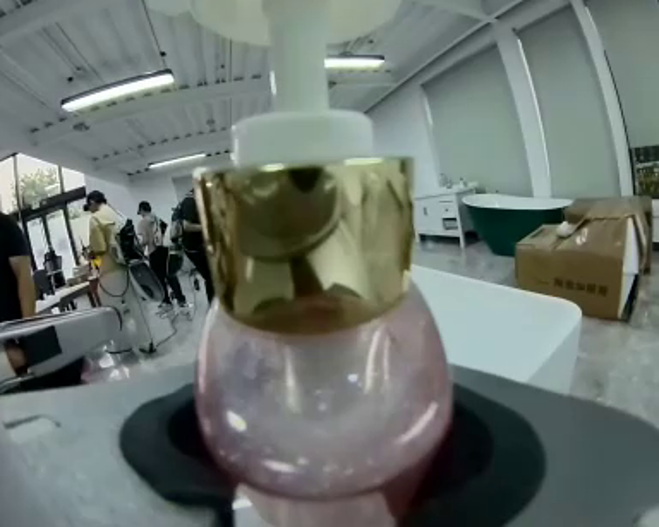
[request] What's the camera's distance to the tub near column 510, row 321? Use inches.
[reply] 28.1 inches
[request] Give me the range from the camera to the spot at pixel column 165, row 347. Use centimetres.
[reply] 239.7 centimetres
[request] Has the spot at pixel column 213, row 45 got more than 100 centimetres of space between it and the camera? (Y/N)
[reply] Y
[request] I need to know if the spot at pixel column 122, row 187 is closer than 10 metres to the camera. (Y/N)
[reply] Y
